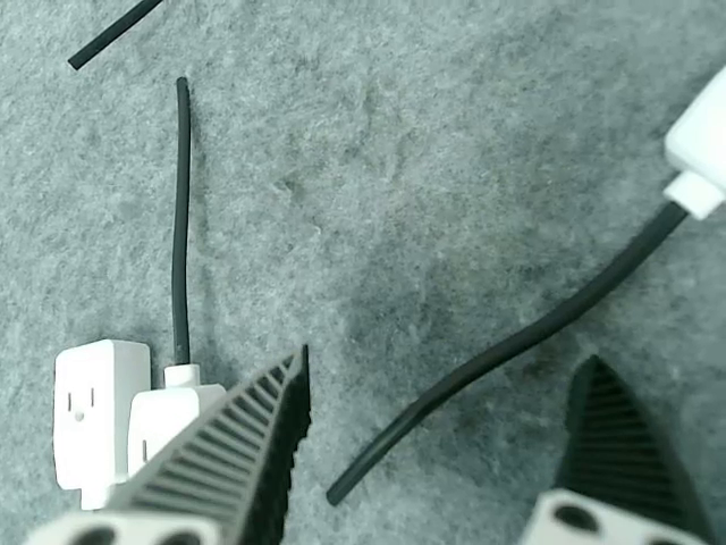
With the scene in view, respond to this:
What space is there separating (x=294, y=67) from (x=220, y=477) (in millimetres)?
133

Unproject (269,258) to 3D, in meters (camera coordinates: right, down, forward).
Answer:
(-0.026, -0.003, 0.162)

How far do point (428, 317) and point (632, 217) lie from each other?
5.6 centimetres

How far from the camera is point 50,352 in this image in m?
0.188

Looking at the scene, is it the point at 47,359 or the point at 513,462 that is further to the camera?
the point at 47,359

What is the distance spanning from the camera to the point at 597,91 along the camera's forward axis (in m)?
0.135

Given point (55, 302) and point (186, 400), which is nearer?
point (186, 400)

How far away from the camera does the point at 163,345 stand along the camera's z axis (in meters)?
0.171

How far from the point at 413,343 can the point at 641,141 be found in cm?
7.7

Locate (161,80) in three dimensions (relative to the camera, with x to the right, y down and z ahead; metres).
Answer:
(-0.071, -0.070, 0.194)

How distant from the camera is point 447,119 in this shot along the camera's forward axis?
0.148 m

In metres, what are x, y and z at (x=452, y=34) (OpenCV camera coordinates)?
(0.029, -0.068, 0.152)

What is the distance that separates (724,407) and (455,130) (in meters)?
0.094

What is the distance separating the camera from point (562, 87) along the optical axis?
138 millimetres

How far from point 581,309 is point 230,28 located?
15.0cm

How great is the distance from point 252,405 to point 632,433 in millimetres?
69

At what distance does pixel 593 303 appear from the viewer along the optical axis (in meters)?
0.122

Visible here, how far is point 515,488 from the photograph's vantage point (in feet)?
0.418

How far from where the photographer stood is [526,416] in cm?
12.9

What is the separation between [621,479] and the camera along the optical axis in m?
0.080

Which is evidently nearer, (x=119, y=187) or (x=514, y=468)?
(x=514, y=468)
